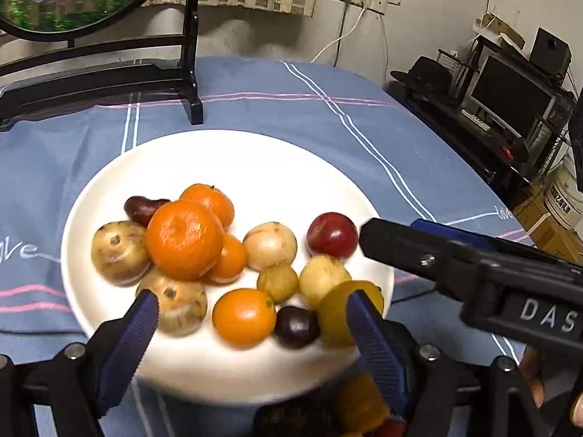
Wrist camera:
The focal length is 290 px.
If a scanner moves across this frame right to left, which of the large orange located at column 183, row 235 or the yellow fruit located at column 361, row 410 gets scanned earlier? the yellow fruit
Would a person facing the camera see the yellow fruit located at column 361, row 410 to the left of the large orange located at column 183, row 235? yes
